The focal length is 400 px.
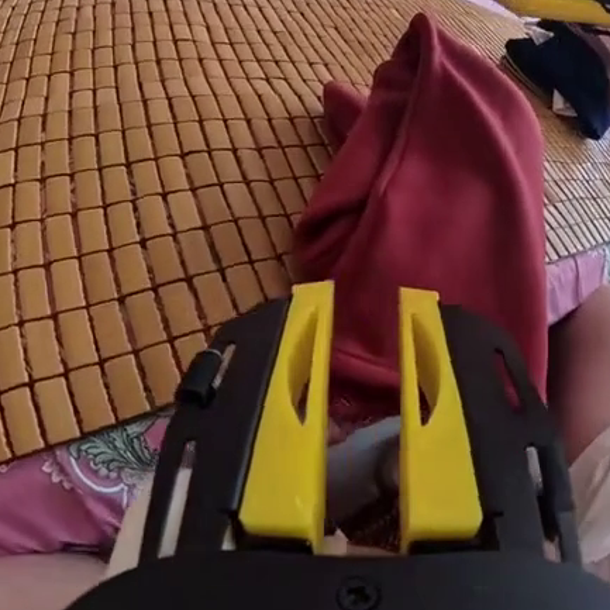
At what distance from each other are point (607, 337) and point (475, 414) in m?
0.403

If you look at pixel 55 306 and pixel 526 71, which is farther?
pixel 526 71

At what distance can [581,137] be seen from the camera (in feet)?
1.977

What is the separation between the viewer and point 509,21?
87.6 cm

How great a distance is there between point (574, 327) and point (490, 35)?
2.474ft

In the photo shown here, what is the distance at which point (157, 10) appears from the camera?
0.406 meters

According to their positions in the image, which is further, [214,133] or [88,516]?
[214,133]

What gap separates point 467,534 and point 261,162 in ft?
1.075

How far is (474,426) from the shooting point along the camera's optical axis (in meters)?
0.074

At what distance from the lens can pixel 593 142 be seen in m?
0.619

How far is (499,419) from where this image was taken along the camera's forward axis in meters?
0.074

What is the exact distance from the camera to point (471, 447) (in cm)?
7.1

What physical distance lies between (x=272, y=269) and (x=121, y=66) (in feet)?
0.929

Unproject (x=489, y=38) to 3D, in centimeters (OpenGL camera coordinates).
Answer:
(40.6, 62.1, -72.1)

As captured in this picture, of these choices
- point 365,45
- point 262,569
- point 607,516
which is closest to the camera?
point 262,569

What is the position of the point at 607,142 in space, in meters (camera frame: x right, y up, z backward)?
(0.652, 0.356, -0.652)

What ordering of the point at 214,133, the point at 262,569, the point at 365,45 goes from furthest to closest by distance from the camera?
the point at 365,45, the point at 214,133, the point at 262,569

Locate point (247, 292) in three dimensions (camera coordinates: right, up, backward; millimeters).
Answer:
(-40, 9, -273)

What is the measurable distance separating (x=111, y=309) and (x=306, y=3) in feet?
1.864

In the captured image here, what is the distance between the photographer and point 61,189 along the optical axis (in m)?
0.269

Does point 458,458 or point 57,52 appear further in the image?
point 57,52

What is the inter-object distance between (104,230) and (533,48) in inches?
32.05

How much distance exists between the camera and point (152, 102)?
0.331 m
